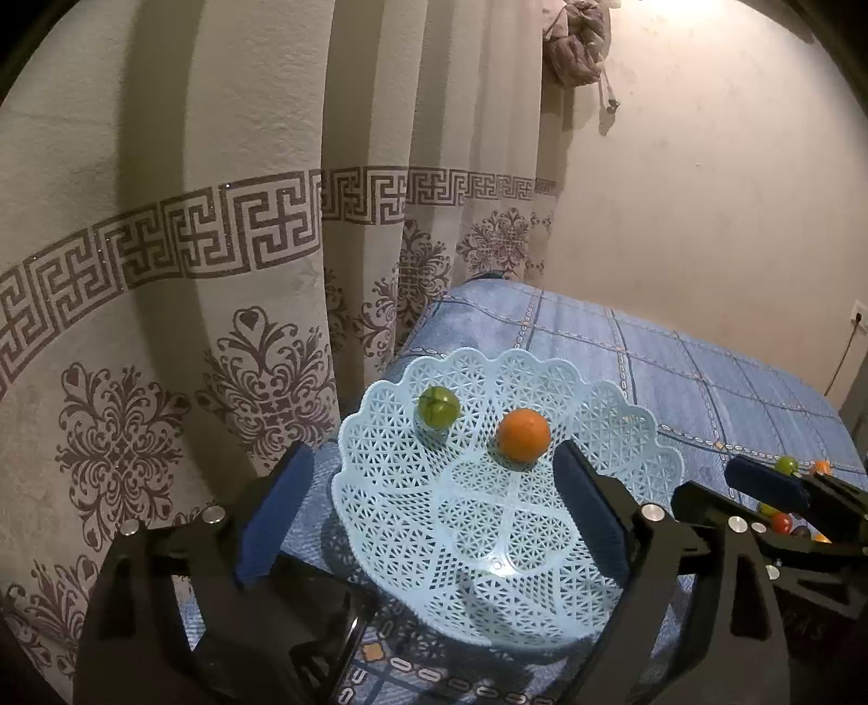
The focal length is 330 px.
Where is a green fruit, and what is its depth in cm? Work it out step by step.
Pixel: (438, 407)
Endpoints: (422, 393), (453, 421)
Apparent size = √((453 - 422)² + (421 - 393)²) = 42 px
Real size ≈ 2.9 cm
Depth = focal length · real size / apparent size = 330 · 2.9 / 42 = 22.8 cm
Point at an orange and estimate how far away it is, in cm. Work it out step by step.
Pixel: (522, 431)
Endpoints: (509, 458), (537, 412)
Apparent size = √((537 - 509)² + (458 - 412)²) = 54 px
Real size ≈ 3.8 cm
Depth = focal length · real size / apparent size = 330 · 3.8 / 54 = 23.2 cm
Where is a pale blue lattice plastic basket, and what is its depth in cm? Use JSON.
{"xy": [477, 544], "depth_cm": 17.6}
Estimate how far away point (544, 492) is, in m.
0.209
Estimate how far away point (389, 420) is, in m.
0.212
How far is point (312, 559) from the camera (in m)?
0.158
